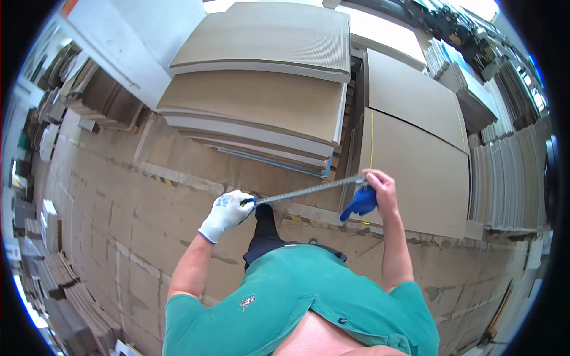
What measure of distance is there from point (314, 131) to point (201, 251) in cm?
57.2

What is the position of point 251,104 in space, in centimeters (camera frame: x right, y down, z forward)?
(-10.8, -31.6, 68.7)

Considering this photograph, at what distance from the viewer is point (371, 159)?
2.954 ft

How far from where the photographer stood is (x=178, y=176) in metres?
1.414

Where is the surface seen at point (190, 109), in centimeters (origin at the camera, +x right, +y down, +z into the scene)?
(-40.0, -33.7, 72.6)

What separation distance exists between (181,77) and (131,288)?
187.6 centimetres

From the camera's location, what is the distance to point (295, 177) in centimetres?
138.2

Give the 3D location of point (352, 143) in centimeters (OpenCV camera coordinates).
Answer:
(54.8, -29.3, 125.1)

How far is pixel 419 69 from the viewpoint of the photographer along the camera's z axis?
1013 mm

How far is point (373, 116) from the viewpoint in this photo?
91.4 cm

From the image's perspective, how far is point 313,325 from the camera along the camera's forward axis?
0.557ft

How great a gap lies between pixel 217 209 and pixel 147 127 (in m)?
1.740

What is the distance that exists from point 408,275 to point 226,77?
94.4cm

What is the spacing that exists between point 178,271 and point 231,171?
1.125 m

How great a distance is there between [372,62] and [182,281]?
1529 millimetres

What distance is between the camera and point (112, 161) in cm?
140.5

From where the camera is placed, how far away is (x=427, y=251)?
1.185m

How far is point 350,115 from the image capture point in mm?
1339
